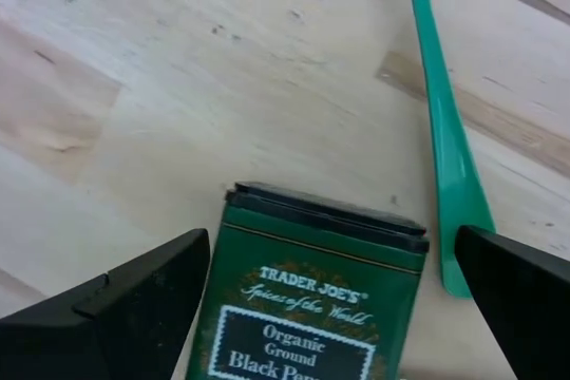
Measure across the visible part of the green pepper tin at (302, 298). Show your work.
Actual span ≈ 5.6 cm
Opposite edges: (208, 277), (409, 322)
Span in the image = sqrt((409 - 208)^2 + (322 - 277)^2) = 206 px
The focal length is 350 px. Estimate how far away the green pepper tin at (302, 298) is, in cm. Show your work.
Distance = focal length * actual span / span in the image = 350 * 5.6 / 206 = 9.5 cm
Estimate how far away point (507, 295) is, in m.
0.090
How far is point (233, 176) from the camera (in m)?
0.122
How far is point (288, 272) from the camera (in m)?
0.092
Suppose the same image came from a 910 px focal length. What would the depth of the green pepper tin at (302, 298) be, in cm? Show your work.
Distance = focal length * actual span / span in the image = 910 * 5.6 / 206 = 24.7 cm
